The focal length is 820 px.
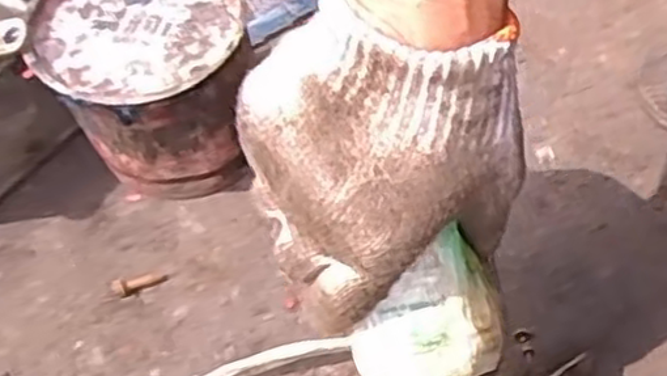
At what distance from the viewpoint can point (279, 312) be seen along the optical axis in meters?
0.529

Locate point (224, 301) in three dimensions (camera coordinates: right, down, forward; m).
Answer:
(-0.066, 0.073, 0.540)

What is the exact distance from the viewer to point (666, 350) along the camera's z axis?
0.470 meters

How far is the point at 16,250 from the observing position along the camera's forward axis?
1.897 feet

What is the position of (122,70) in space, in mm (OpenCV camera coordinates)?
(-117, -66, 519)

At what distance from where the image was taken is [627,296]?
49.8cm

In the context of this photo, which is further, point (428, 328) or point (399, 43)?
point (428, 328)

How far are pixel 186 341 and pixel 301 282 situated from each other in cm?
18.4

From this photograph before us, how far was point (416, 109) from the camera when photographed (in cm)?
30.9

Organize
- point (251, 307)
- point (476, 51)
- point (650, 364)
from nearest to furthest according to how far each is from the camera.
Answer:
point (476, 51) < point (650, 364) < point (251, 307)

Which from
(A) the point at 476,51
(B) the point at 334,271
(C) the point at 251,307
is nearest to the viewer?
(A) the point at 476,51

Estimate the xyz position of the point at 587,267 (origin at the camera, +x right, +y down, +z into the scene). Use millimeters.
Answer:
(164, 51, 511)

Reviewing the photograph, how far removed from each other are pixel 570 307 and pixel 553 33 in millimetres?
225

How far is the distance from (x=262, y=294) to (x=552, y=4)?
0.311 m

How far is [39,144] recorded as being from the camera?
23.65 inches

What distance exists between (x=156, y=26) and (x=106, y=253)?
0.149m

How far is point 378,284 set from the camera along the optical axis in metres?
0.342

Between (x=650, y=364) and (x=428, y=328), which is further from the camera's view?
(x=650, y=364)

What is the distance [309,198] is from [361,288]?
0.151 ft

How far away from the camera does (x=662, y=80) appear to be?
54.8cm

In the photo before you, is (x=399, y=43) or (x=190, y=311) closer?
(x=399, y=43)

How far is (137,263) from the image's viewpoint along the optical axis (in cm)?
56.7

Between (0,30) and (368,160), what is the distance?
0.292m
